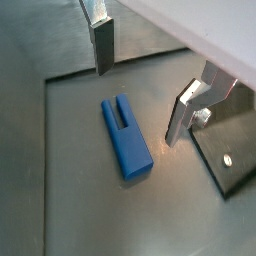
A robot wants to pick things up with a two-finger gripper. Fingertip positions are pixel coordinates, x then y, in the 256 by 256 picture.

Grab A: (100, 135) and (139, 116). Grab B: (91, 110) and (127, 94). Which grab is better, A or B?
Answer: A

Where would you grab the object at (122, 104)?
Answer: [[103, 143], [143, 127]]

